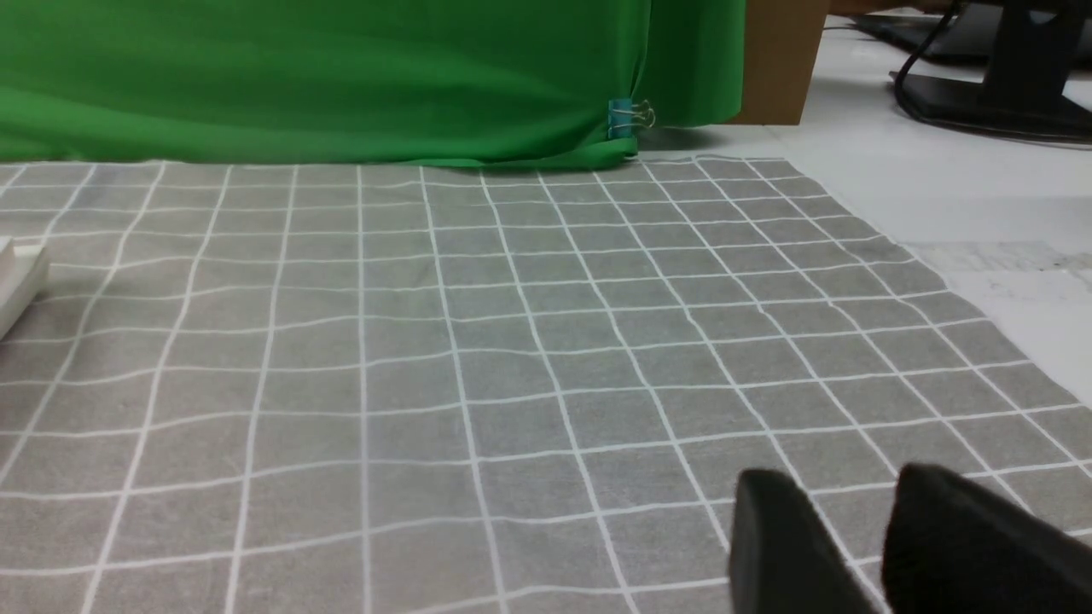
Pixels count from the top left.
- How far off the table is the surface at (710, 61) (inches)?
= 2.8
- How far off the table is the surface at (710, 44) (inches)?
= 3.3
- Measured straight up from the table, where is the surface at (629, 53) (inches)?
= 3.2
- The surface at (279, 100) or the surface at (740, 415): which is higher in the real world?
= surface at (279, 100)
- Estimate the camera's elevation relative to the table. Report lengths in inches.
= 8.6
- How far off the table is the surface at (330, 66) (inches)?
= 2.6
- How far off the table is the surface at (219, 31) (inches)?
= 3.4
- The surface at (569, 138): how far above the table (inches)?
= 0.8
